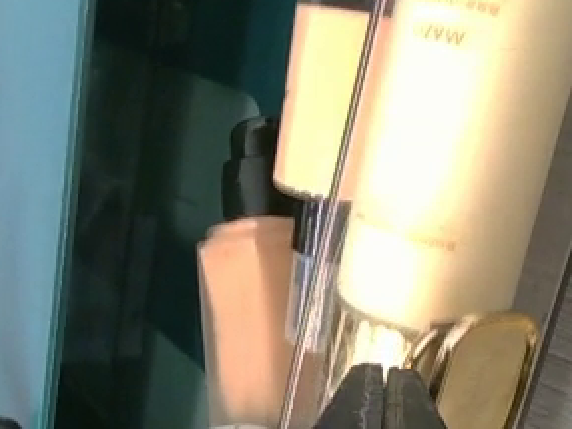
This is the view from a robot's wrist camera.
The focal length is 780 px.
Seen from the camera, which is farther off, the spot at pixel <335, 406> or the spot at pixel <543, 54>? Answer: spot at pixel <543, 54>
Depth reading at the spot at pixel <525, 84>, in cm? Answer: 15.2
Camera distance of the spot at pixel <387, 170>, in cm? Answer: 16.6
Okay, how far behind the spot at pixel <403, 322> does the spot at pixel <565, 376> sit, in cm? Answer: 10.6
Between the spot at pixel <541, 62> and the spot at pixel <335, 406>, how far is it, in cm? Answer: 8.0
